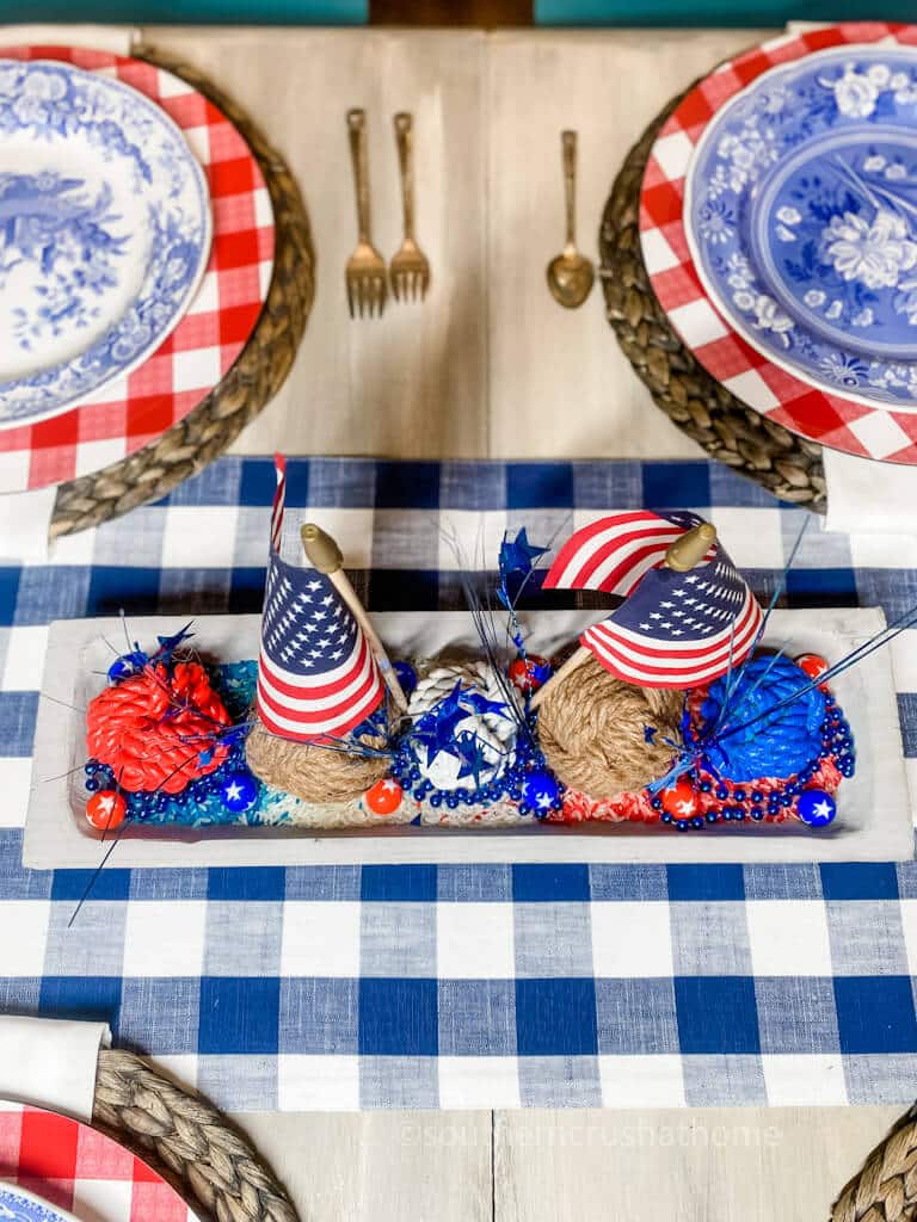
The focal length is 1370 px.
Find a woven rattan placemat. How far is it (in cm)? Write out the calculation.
Position in the image: (241, 376)
Endpoints: (116, 516), (289, 167)
Apparent span = sqrt((289 - 116)^2 + (516 - 167)^2) = 390 px
Real span: about 27.5 cm
Depth = focal length * real span / apparent span = 1370 * 27.5 / 390 = 96.6 cm
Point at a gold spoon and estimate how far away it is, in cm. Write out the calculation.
Position in the image: (570, 259)
Endpoints: (568, 133), (571, 308)
Apparent span = sqrt((571 - 568)^2 + (308 - 133)^2) = 175 px
Real span: about 13.1 cm
Depth = focal length * real span / apparent span = 1370 * 13.1 / 175 = 102.6 cm
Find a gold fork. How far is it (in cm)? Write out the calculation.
Position in the image: (365, 252)
Endpoints: (356, 110), (370, 315)
Apparent span = sqrt((370 - 356)^2 + (315 - 110)^2) = 205 px
Real span: about 15.3 cm
Depth = focal length * real span / apparent span = 1370 * 15.3 / 205 = 102.2 cm
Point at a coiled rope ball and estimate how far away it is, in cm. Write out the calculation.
Position in the image: (607, 730)
Endpoints: (539, 722), (679, 741)
Apparent span = sqrt((679 - 539)^2 + (741 - 722)^2) = 141 px
Real span: about 8.7 cm
Depth = focal length * real span / apparent span = 1370 * 8.7 / 141 = 84.5 cm
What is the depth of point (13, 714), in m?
0.925
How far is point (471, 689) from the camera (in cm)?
85.8
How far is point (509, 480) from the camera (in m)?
0.984
